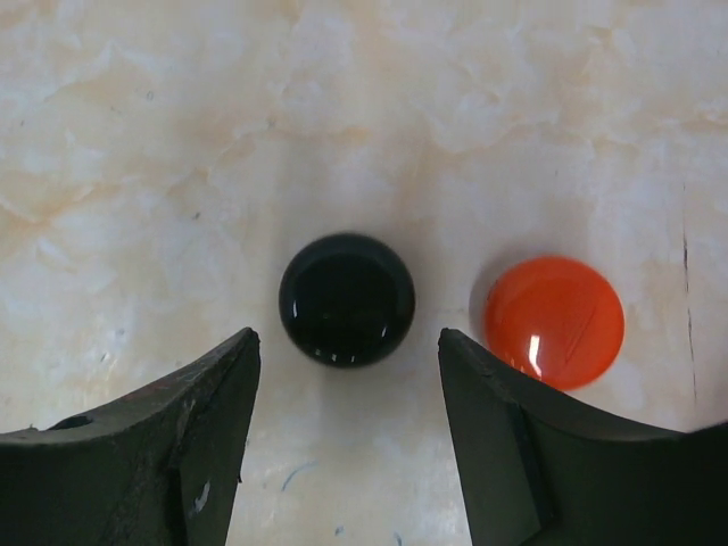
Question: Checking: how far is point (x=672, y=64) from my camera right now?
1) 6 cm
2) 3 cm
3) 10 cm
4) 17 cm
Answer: 4)

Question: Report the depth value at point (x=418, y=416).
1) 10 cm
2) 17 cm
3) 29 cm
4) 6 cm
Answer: 2)

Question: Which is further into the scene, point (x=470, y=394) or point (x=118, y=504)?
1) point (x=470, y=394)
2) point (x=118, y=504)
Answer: 1)

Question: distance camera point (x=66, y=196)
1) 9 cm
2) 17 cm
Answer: 2)

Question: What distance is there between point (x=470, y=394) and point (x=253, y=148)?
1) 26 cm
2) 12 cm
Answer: 2)

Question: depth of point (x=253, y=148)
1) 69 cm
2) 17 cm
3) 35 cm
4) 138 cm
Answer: 2)

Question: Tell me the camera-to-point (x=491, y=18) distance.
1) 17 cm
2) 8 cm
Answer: 1)

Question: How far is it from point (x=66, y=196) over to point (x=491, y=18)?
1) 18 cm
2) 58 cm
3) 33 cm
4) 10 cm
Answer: 1)

